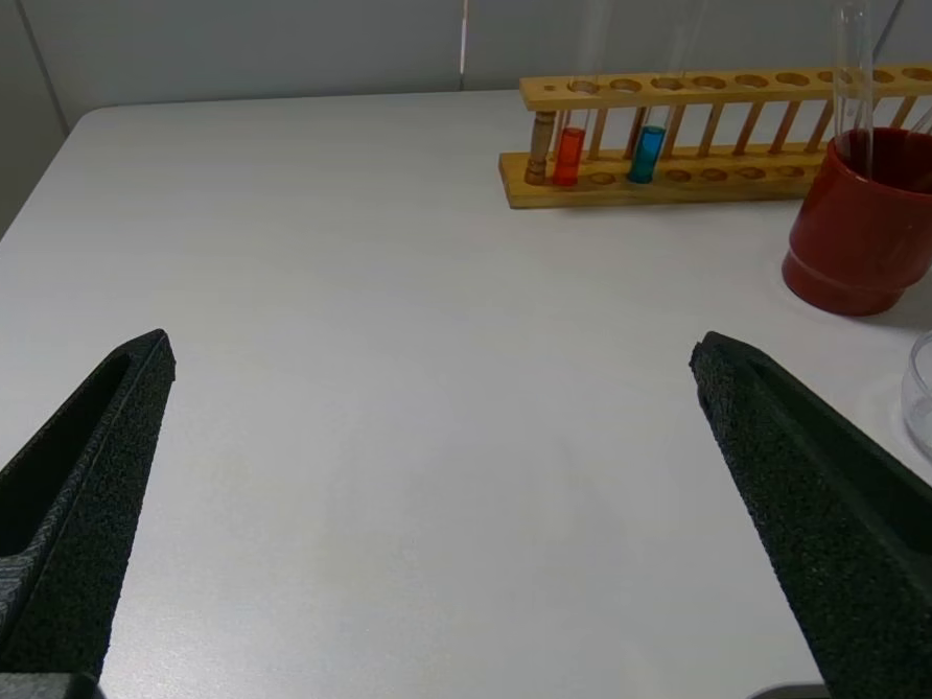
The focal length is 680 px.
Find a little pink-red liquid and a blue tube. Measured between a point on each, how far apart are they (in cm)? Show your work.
Little pink-red liquid: pixel (574, 134), depth ≈ 48.9 cm
Blue tube: pixel (652, 134), depth ≈ 48.9 cm
Difference across the image ≈ 5.7 cm
Depth difference = 48.9 - 48.9 = 0.0 cm
Distance = sqrt(difference across the image^2 + depth difference^2) = sqrt(5.7^2 + 0.0^2) = 5.7 cm
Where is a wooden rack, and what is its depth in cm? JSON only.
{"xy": [741, 170], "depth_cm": 51.9}
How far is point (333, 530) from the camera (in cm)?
32.7
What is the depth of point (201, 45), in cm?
64.8
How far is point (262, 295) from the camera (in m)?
0.453
